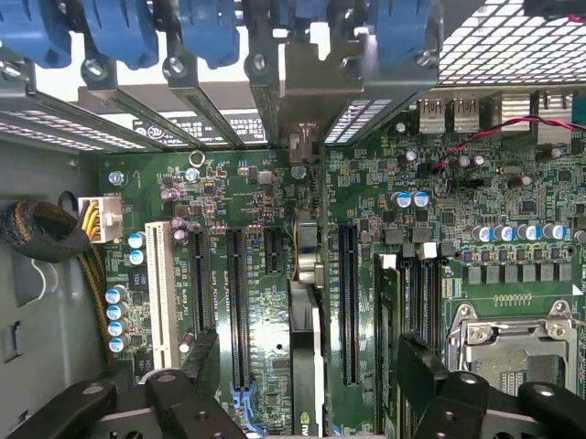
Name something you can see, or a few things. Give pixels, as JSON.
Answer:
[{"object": "gpu", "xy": [307, 367]}]

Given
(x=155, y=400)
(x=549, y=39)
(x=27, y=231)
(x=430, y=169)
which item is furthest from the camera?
(x=430, y=169)

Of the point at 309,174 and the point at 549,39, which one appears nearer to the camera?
the point at 549,39

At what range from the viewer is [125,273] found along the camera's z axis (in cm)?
19.9

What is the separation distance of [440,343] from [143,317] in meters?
0.169

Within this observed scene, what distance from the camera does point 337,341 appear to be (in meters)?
0.203

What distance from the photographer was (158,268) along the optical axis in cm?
19.1

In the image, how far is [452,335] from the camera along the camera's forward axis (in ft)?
0.671

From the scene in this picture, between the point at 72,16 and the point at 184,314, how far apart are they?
0.154 metres

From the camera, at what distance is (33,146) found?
0.156 meters

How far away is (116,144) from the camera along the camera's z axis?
17.1 cm

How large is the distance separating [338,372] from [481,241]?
0.110 meters

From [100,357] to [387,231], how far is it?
0.176m

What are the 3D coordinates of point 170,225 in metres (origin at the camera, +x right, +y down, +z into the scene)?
(-0.066, 0.001, 0.194)

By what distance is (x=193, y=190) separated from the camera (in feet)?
0.650

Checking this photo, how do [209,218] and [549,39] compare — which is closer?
[549,39]

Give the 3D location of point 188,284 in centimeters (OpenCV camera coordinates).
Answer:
(-5.8, 3.4, 20.0)

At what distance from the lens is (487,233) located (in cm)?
19.5
